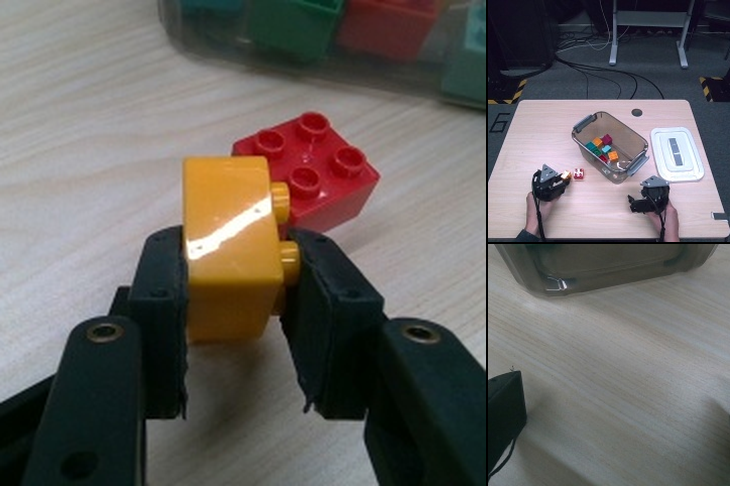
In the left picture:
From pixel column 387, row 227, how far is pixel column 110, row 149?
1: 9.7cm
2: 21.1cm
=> 1
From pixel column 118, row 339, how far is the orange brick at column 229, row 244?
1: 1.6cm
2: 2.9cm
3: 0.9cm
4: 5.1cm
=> 2
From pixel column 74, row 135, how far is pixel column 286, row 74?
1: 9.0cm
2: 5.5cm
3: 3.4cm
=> 1
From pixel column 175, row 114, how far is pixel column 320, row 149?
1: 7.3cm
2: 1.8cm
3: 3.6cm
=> 1
